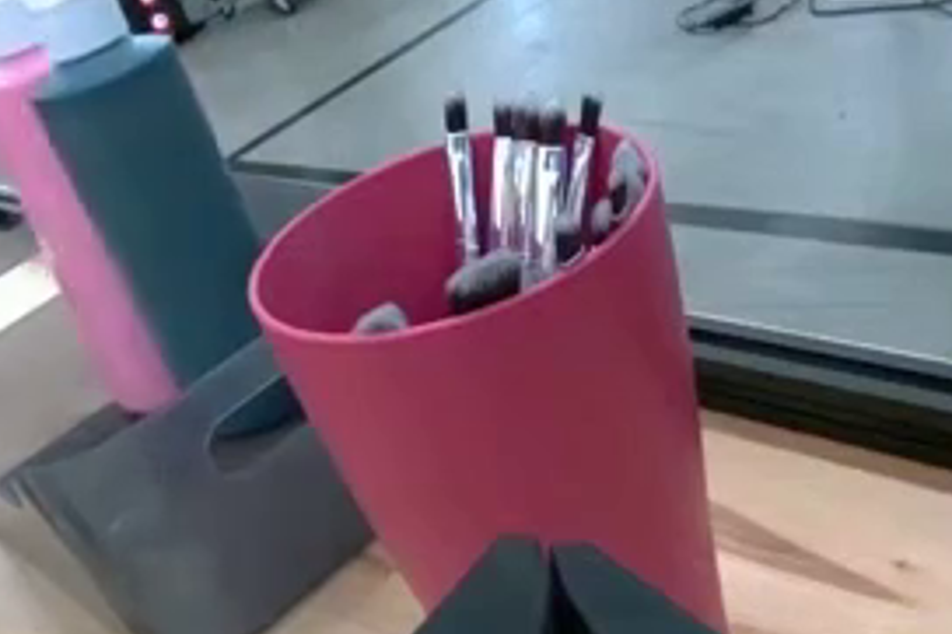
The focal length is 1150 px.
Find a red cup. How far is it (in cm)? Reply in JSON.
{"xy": [505, 415], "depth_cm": 18.8}
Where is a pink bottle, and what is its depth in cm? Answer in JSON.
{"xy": [110, 327], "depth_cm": 33.4}
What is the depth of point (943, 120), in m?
2.229
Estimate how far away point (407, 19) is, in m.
3.892
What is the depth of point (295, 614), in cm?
33.3
